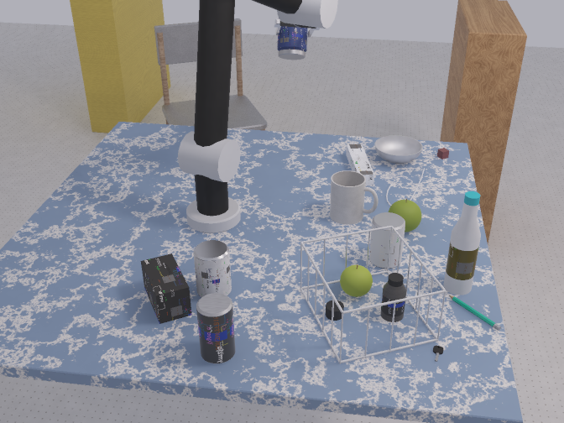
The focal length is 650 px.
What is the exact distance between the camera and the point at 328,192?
178.1 cm

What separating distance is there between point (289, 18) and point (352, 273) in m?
0.616

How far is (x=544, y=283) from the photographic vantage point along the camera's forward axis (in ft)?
9.067

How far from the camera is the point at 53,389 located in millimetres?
2277

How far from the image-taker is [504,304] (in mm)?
2647

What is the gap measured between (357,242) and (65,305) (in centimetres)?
67.3

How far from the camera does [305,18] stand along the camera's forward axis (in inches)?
59.20

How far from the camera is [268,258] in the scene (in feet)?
4.983

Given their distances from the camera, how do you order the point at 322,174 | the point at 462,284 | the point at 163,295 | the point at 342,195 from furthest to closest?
the point at 322,174 → the point at 342,195 → the point at 462,284 → the point at 163,295

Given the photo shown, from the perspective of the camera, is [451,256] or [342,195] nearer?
[451,256]

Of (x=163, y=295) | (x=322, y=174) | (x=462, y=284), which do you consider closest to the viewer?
(x=163, y=295)

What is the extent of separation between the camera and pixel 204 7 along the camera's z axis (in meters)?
1.422

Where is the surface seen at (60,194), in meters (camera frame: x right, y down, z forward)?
(-0.597, -0.046, 1.781)

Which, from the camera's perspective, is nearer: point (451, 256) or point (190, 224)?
point (451, 256)

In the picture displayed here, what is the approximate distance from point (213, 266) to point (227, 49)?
48.9 cm

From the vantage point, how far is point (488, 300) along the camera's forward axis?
1380 mm

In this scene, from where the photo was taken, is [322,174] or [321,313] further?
[322,174]

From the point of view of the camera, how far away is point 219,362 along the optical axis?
4.006ft

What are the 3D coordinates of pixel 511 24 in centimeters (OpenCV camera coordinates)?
(89.7, -72.9, 253.0)

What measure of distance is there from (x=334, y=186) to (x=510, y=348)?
123.7 cm

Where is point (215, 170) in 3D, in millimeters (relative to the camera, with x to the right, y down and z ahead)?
(-154, -94, 1517)

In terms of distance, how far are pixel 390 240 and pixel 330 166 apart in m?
0.539

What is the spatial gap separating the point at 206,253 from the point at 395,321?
409mm
